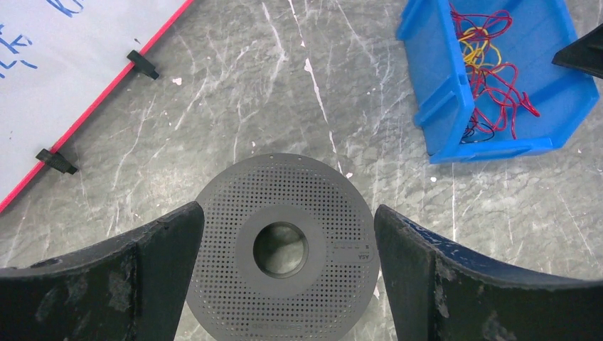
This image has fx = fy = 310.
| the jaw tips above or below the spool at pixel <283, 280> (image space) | above |
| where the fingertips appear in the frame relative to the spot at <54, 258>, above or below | above |
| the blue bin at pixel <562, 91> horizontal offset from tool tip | right 304 mm |
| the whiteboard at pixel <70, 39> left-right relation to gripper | left |
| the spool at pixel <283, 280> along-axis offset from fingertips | 25 mm |
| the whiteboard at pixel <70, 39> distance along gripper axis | 235 mm |
